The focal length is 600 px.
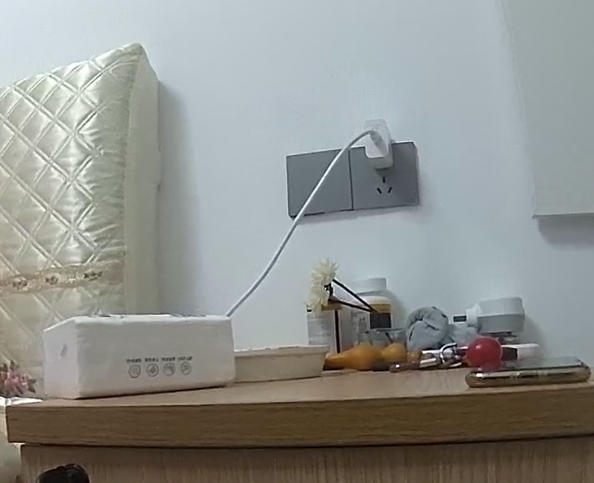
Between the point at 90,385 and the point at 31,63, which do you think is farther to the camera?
the point at 31,63

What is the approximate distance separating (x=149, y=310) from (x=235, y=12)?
18.01 inches

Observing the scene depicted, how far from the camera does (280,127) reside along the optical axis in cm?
82.6

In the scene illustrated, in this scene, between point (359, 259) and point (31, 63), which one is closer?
point (359, 259)

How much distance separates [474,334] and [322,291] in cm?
18.0

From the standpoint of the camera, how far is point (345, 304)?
70.7cm

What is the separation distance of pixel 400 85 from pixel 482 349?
410mm

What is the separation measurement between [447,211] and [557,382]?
475 mm

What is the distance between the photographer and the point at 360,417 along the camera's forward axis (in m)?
0.300

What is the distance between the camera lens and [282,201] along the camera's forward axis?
2.653ft

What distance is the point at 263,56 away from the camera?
85.1 centimetres

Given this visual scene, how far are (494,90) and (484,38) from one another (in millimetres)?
80

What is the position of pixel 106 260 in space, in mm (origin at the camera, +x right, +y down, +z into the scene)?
(-236, 19, 731)

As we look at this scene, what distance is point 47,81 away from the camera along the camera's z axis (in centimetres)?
83.0

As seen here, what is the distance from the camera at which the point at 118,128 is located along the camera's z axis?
784 millimetres

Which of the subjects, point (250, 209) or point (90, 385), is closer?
point (90, 385)

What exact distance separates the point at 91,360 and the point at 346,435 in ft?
0.643

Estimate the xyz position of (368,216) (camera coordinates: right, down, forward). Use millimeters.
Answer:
(90, -33, 774)

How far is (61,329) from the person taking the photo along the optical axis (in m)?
0.421

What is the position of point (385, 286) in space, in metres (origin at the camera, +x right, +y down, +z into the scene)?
(0.108, 0.054, 0.737)

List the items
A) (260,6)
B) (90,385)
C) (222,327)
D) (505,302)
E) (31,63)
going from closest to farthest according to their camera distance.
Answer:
(90,385)
(222,327)
(505,302)
(260,6)
(31,63)

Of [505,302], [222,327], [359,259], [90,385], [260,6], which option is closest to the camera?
[90,385]

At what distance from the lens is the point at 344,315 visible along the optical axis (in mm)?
717
